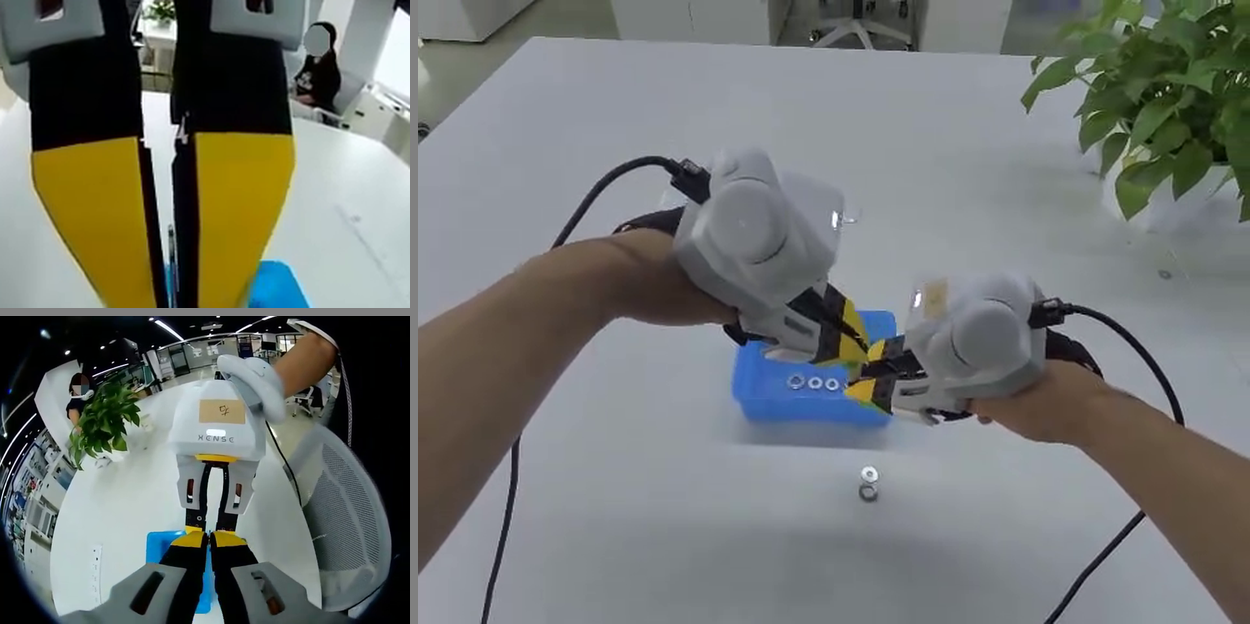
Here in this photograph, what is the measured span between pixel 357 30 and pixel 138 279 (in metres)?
4.567

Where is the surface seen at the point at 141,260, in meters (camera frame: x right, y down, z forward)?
(-0.012, 0.020, 0.056)

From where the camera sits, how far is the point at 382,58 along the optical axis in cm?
409.6

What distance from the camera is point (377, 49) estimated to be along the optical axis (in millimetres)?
3936

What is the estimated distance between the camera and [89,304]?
0.751ft

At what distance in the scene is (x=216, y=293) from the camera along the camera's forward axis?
59 millimetres

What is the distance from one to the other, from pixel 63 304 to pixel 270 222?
0.769 ft

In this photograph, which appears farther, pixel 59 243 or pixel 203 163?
pixel 59 243

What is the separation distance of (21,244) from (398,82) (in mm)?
5439

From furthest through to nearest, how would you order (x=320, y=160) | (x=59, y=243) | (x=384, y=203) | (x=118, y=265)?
(x=320, y=160), (x=384, y=203), (x=59, y=243), (x=118, y=265)

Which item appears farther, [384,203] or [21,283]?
[384,203]

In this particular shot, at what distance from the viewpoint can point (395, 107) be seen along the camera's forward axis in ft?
9.283

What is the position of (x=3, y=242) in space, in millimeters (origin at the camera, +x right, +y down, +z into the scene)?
(-205, 78, 262)

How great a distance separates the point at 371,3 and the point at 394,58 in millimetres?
1037

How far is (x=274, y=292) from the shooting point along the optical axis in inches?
10.20

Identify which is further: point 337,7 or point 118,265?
point 337,7

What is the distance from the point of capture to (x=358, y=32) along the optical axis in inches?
146.56

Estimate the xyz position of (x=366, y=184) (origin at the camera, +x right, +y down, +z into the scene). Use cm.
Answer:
(36.3, 4.8, 64.1)

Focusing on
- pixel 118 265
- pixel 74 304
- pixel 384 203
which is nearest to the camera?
pixel 118 265

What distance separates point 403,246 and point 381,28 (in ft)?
14.624

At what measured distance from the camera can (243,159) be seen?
0.199 feet

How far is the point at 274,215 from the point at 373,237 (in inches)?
19.04

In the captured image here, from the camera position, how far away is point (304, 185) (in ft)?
1.748
